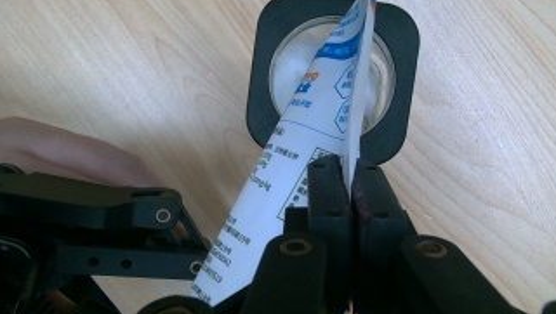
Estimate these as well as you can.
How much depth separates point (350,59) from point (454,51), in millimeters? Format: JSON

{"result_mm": 119}

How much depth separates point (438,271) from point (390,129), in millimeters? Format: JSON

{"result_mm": 102}

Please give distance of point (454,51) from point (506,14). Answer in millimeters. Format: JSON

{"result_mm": 41}

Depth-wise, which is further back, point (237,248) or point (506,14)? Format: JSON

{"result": "point (506,14)"}

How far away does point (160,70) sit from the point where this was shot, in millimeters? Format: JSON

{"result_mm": 261}

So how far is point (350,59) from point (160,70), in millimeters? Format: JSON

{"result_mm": 174}

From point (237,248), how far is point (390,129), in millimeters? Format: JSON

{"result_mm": 86}

